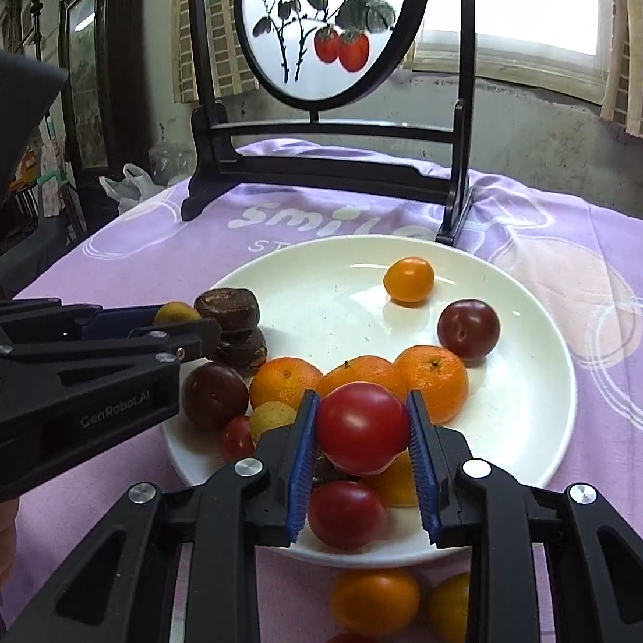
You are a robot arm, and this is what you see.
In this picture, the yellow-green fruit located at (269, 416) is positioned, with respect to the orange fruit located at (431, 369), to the left.
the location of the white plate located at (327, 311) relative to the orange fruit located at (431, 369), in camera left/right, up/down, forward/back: 6.2 cm to the left, 3.0 cm up and 9.3 cm forward
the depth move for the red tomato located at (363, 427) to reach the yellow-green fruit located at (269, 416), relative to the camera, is farther
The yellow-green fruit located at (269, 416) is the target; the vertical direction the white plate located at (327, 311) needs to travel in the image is down.
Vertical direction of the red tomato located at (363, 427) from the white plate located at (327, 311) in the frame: down
